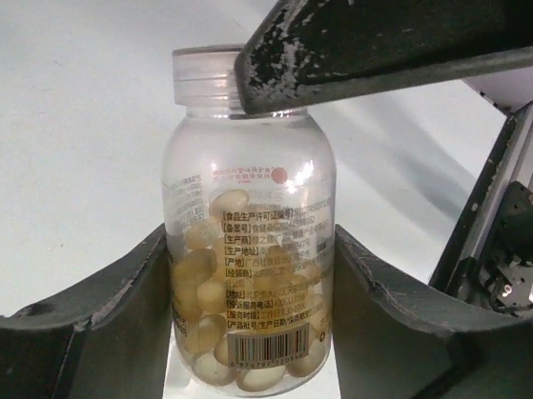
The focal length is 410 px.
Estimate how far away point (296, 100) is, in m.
0.09
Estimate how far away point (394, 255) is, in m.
0.47
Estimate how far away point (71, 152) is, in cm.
39.7
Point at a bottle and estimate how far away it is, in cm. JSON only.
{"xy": [247, 163], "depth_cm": 10.3}
